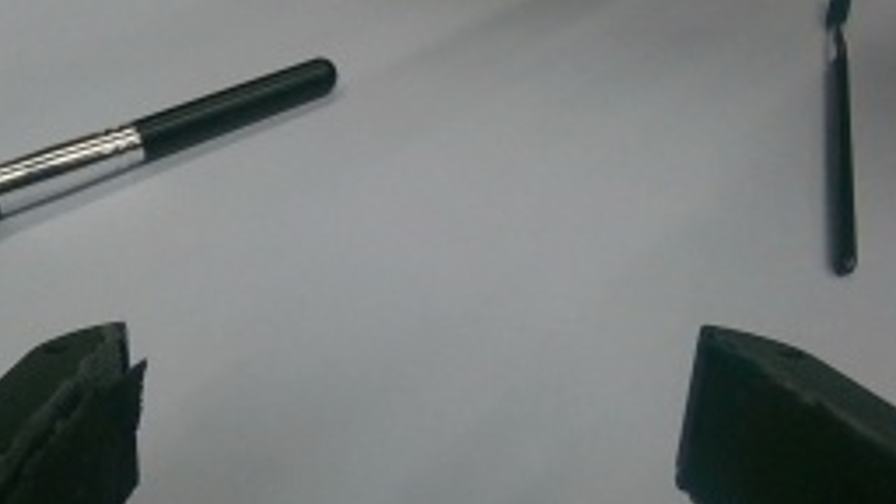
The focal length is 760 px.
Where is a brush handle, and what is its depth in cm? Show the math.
Pixel: (211, 117)
Opposite edges: (146, 139), (334, 74)
Span in the image = √((334 − 146)² + (139 − 74)²) = 199 px
Real span ≈ 6.7 cm
Distance from the camera = focal length × real span / span in the image = 760 × 6.7 / 199 = 25.6 cm
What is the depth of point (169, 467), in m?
0.17
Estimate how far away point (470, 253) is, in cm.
21.8
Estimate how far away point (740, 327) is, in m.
0.21
